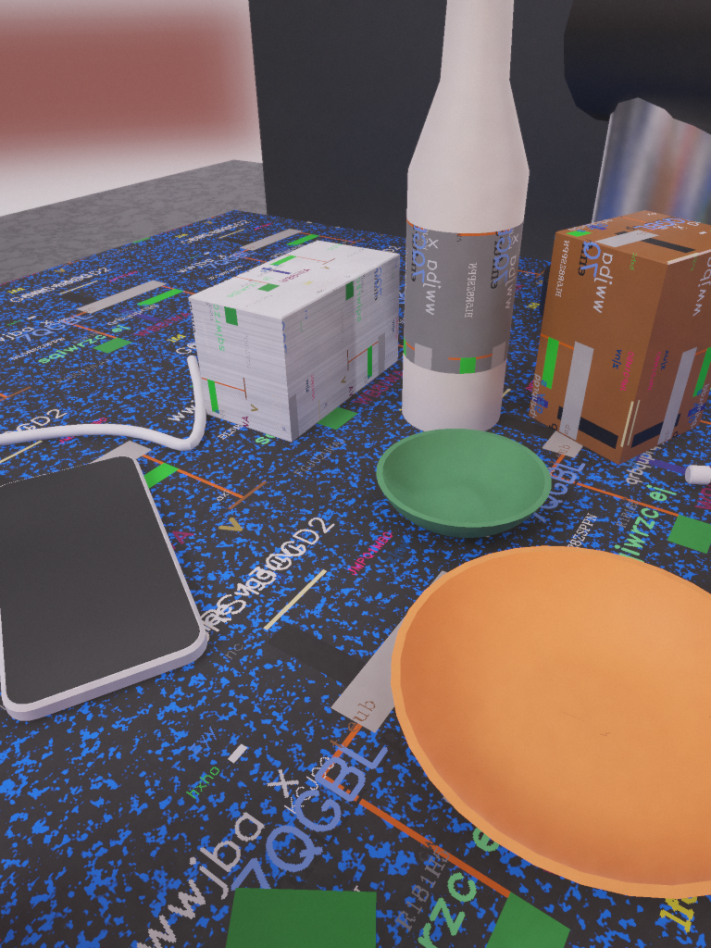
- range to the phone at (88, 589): 283 mm
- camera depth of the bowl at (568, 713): 234 mm
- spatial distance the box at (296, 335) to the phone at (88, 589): 167 mm
